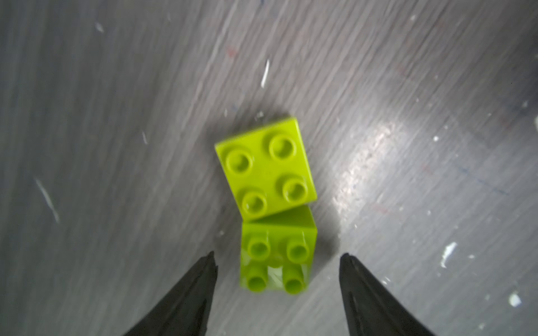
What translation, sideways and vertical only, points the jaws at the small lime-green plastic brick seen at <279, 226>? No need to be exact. right 0 centimetres, up 3 centimetres
